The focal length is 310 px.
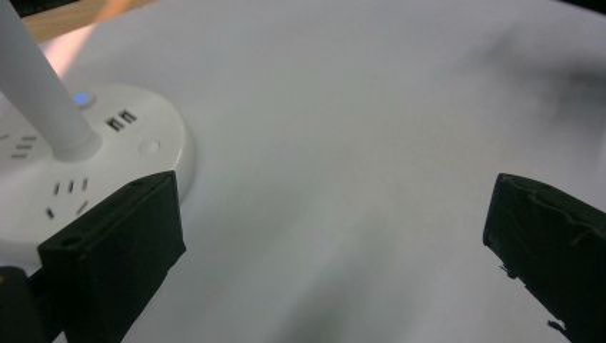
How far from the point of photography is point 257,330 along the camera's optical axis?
0.15 metres

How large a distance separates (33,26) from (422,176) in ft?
1.36

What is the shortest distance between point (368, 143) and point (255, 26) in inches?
7.25

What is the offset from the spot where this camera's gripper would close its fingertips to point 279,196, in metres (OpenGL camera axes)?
(-0.025, -0.008, -0.085)

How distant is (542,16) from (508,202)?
445 millimetres

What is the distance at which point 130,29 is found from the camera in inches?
11.81

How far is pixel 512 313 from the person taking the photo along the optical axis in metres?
0.17

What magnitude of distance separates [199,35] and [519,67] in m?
0.32

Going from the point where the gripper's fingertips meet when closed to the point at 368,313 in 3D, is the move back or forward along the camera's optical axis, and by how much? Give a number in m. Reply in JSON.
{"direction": "forward", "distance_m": 0.047}

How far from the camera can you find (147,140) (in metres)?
0.18

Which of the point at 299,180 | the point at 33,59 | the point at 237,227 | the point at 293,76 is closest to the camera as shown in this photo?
the point at 33,59

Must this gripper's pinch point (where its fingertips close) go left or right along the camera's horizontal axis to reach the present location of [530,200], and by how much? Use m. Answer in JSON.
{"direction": "right", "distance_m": 0.042}

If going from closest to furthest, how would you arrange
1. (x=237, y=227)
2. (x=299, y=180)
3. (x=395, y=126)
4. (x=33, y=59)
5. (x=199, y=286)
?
1. (x=33, y=59)
2. (x=199, y=286)
3. (x=237, y=227)
4. (x=299, y=180)
5. (x=395, y=126)

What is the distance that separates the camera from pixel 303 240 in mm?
182

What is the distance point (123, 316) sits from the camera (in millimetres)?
65

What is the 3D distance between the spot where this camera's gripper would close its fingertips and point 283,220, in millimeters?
81

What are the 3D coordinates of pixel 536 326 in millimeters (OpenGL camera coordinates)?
(124, -82, -163)

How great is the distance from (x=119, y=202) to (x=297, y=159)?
0.15 metres

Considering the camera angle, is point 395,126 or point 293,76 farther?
point 293,76

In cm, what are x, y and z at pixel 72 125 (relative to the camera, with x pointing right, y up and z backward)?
(-11.6, 2.3, -15.4)

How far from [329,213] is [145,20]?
277 mm

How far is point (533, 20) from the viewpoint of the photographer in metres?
0.38

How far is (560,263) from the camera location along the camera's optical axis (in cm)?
6.4

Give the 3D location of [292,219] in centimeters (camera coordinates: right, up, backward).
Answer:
(-0.7, -2.9, -18.9)

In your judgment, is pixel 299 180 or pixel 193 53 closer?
pixel 299 180

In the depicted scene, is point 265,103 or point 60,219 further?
point 265,103

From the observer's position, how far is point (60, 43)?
0.914ft
